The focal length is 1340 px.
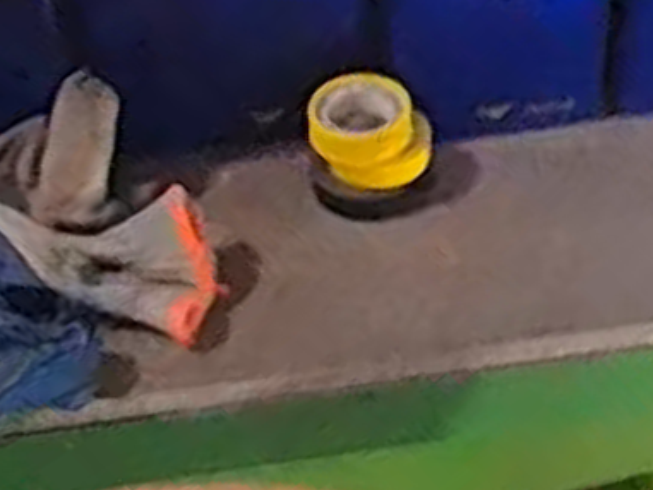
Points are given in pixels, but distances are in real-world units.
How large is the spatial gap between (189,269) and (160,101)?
126 millimetres

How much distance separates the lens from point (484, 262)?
0.694 metres

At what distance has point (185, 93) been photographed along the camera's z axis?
0.757 m

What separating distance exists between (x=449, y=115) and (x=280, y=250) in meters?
0.127

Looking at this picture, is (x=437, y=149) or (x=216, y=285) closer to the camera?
(x=216, y=285)

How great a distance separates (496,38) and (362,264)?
146mm

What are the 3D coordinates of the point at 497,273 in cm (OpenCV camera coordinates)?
(8.8, 1.5, 68.8)

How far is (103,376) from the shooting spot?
0.645 meters

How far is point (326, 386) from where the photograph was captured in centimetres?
64.6

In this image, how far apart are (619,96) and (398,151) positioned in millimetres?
150

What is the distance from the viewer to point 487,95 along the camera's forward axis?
75.9 cm

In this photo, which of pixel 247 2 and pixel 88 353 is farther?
pixel 247 2

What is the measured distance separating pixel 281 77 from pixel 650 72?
21.1 cm

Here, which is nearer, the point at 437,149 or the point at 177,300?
the point at 177,300

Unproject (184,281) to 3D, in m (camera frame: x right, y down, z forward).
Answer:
(-0.070, 0.018, 0.674)

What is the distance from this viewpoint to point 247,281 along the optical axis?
68.8 centimetres

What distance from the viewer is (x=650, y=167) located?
2.468 ft

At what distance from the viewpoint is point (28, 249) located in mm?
660

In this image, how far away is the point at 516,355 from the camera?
657 mm

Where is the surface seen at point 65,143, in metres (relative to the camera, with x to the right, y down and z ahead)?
(-0.130, -0.051, 0.689)
